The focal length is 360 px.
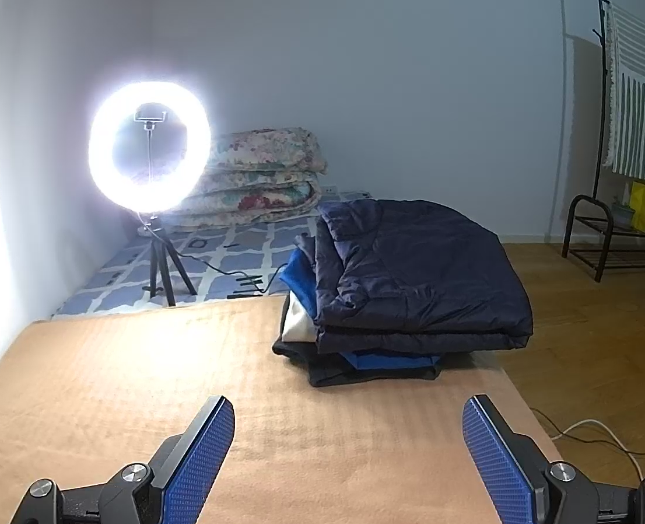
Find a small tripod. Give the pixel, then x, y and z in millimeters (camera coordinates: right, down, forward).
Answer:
(149, 149), at (-345, -230, 631)

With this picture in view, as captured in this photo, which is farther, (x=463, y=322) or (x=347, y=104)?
(x=347, y=104)

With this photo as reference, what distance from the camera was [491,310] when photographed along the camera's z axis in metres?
0.39

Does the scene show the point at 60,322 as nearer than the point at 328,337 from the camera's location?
No

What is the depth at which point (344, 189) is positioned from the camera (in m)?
1.63

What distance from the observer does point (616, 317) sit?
103.3 centimetres

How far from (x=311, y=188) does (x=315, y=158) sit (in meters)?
0.11

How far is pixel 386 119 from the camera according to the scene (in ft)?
4.99

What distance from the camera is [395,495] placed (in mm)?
289

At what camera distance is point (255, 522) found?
0.27 meters

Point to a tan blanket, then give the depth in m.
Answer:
[261,440], 0.366 m

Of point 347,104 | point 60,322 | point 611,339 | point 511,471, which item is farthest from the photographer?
point 347,104

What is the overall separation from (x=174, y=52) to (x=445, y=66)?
48.36 inches

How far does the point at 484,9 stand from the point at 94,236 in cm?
192.1

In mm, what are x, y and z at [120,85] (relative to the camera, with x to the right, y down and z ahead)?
(-774, -693, 1092)

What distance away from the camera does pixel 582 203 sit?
155.0cm

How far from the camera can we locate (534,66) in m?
1.42

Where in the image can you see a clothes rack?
(603, 91)

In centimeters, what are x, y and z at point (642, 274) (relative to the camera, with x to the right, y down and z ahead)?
(169.5, 0.3, 134.2)

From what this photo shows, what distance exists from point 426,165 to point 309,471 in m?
1.54
